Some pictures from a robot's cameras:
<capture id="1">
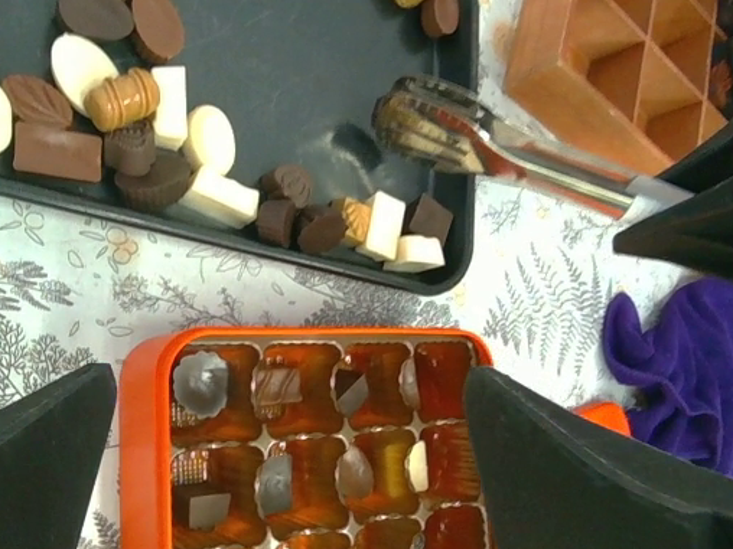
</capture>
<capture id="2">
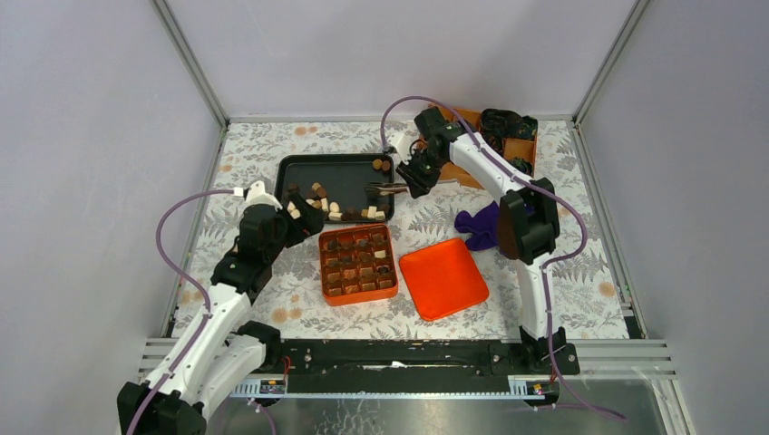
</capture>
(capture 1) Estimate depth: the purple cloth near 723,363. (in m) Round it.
0.54
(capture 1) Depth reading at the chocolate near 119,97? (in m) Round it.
0.26
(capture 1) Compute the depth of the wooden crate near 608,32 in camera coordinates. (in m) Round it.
0.51
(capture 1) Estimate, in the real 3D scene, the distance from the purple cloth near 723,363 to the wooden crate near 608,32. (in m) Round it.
0.28
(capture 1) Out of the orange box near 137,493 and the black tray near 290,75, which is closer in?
orange box
